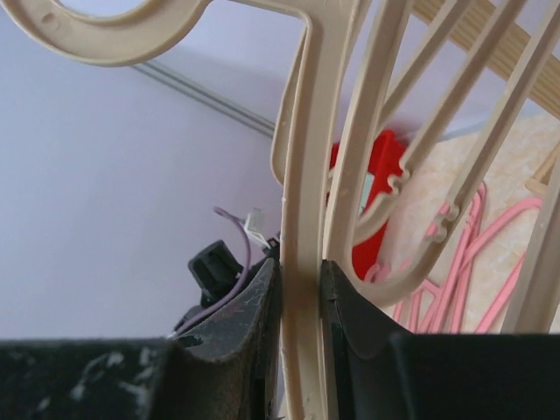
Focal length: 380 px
How far away from the viewer does pixel 240,289 sit? Give it in centimetres.
62.7 centimeters.
Can you tell if pixel 415,29 is closer to the camera than pixel 280,275?
No.
Please tell me the depth of pixel 530,187 as seen from the camera. Give it in centimetres.
50.5 centimeters.
